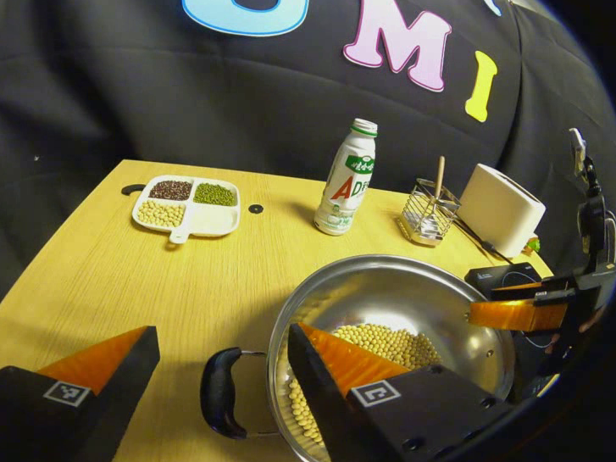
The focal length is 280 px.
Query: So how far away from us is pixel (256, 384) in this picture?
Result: About 0.208 m from the camera.
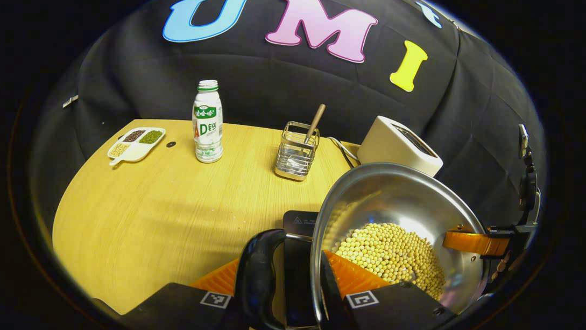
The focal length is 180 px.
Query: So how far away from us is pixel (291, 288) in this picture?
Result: About 0.123 m from the camera.
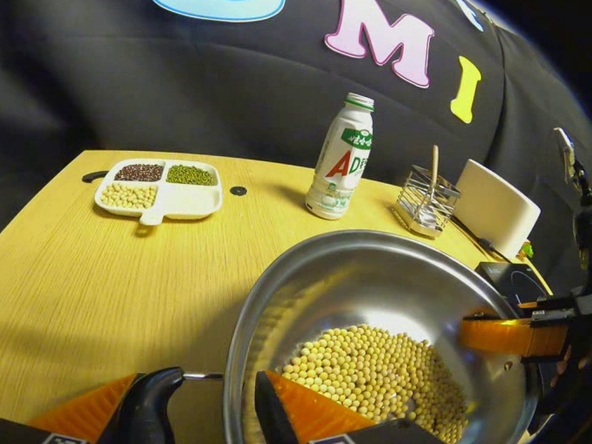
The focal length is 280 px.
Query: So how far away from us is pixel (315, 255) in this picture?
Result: About 0.193 m from the camera.
